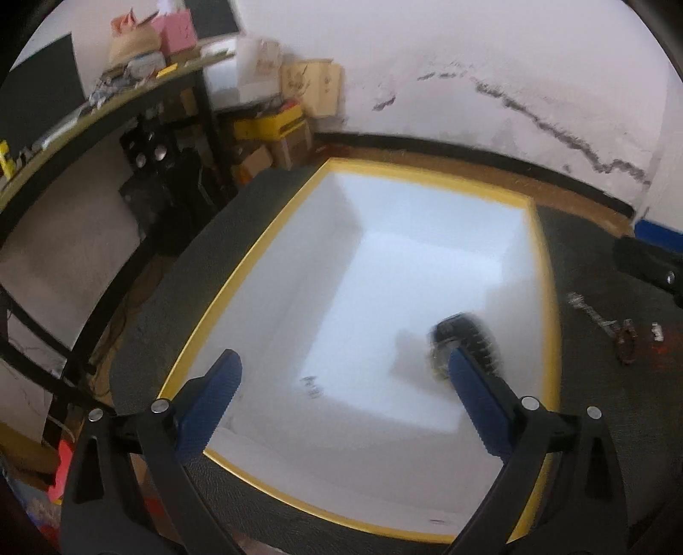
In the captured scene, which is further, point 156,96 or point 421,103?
point 421,103

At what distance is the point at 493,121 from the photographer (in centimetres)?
111.3

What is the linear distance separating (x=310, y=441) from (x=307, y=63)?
153.8 centimetres

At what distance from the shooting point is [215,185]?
93.6 centimetres

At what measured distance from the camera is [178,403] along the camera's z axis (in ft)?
0.22

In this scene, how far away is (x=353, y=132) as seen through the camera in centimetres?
146.5

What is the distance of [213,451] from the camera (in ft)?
0.38

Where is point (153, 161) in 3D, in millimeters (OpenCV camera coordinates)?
(-676, -410, 677)

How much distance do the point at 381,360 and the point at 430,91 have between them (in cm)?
148.1

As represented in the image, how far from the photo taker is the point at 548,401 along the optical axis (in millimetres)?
112

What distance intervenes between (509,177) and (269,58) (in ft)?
4.87

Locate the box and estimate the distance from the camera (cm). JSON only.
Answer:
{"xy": [222, 299], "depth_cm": 18.0}

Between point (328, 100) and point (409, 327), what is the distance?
1.42 metres

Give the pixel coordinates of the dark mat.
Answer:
(597, 384)

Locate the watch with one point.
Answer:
(467,341)

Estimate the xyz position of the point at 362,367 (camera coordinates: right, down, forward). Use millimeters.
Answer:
(18, 88, 242)

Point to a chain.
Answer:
[595, 314]

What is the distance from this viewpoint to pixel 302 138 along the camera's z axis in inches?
48.64

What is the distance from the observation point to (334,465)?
0.605 ft

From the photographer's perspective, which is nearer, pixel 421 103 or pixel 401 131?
pixel 421 103

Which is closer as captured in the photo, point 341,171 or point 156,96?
point 341,171
